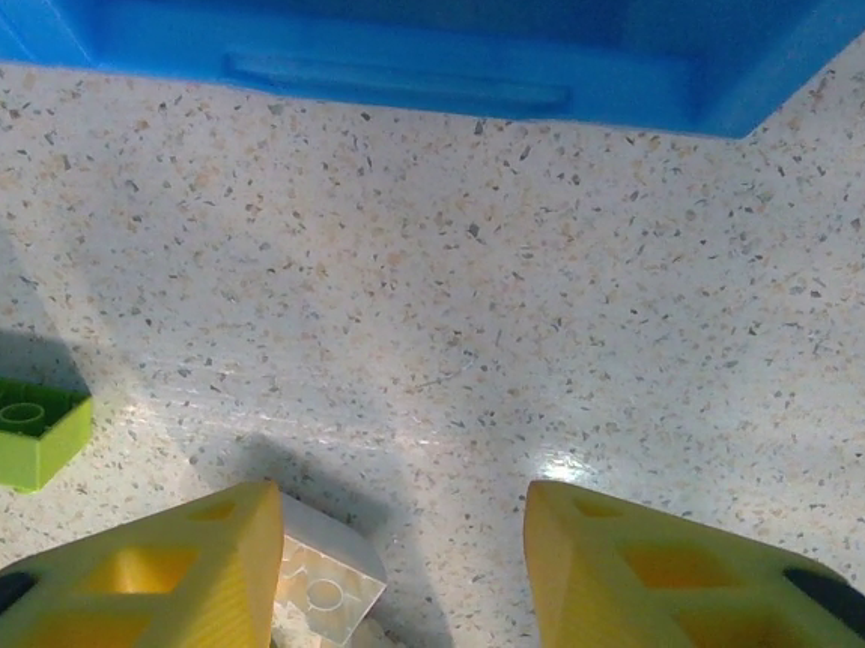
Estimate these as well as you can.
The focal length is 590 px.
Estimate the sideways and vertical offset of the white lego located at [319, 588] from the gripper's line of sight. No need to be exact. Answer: 3cm left and 11cm down
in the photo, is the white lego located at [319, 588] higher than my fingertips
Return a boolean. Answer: false
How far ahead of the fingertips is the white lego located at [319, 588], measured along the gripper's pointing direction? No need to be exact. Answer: 7cm
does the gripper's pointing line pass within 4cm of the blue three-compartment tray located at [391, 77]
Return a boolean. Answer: false
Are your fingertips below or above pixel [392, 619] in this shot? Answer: above
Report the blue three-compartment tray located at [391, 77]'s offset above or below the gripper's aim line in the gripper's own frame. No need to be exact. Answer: 6cm up
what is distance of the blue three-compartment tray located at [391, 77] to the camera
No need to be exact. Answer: 13cm
